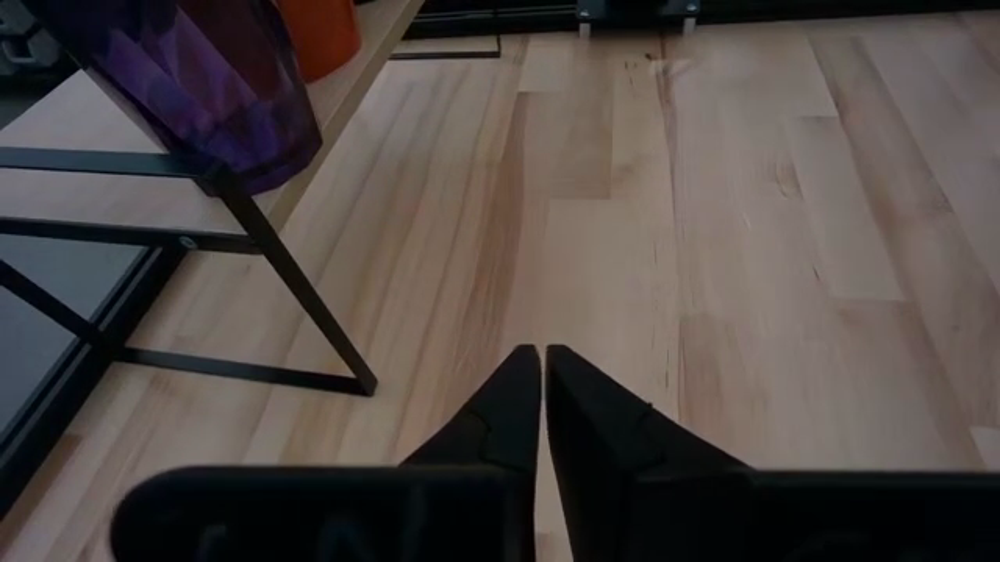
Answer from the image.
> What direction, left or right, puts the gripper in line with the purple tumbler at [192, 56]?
Left.
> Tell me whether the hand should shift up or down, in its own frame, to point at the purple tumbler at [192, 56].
Up.
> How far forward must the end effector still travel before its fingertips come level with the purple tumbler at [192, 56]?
9.6 cm.
